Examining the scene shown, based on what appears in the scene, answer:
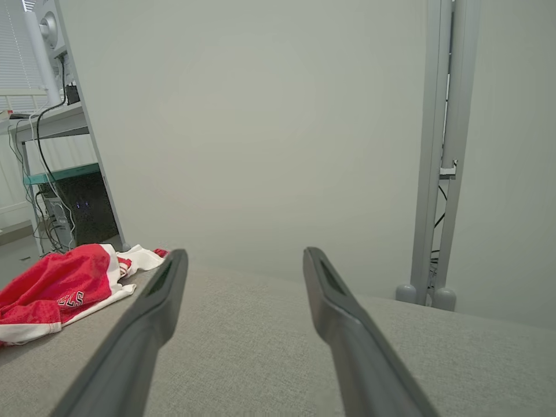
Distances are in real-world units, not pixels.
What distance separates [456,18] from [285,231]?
489 mm

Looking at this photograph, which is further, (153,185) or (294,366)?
(153,185)

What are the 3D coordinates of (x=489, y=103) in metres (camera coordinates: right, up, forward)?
(0.333, 0.166, 0.501)

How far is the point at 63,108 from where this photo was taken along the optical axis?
97.4cm

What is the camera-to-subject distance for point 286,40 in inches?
23.08

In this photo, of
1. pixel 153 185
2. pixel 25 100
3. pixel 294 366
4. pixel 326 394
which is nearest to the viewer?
pixel 326 394

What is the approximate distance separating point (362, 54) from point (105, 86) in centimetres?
71.8

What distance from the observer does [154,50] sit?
71.0 centimetres

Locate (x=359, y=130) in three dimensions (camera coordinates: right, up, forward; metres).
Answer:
(0.153, 0.149, 0.582)

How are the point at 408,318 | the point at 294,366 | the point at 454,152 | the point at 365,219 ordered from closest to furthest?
the point at 294,366 → the point at 408,318 → the point at 454,152 → the point at 365,219

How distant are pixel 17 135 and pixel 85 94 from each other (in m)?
0.738

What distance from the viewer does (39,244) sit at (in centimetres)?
146.5

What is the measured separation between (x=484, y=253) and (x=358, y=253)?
22.0cm

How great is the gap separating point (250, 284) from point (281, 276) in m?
0.328

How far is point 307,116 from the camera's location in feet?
2.011

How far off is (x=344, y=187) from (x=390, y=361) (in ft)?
1.880

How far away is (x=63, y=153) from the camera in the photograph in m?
2.137

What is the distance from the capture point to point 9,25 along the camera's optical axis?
1880 millimetres

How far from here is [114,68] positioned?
0.778 metres

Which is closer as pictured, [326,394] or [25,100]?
[326,394]

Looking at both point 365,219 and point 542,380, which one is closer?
point 542,380

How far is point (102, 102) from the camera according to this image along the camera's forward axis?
2.743 feet

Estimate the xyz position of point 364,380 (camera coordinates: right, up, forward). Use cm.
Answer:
(1.9, -3.8, 6.2)
